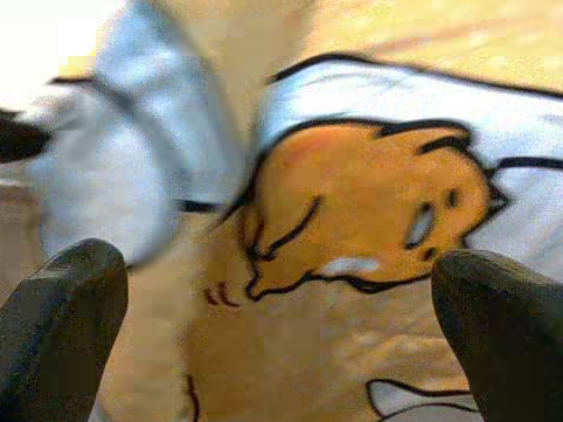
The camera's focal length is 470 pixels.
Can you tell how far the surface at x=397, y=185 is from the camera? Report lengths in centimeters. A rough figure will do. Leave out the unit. 30
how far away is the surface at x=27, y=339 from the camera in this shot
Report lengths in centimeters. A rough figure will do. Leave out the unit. 6
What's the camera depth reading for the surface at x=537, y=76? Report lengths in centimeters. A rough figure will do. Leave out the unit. 29
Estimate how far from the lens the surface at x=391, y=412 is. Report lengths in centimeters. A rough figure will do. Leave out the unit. 39
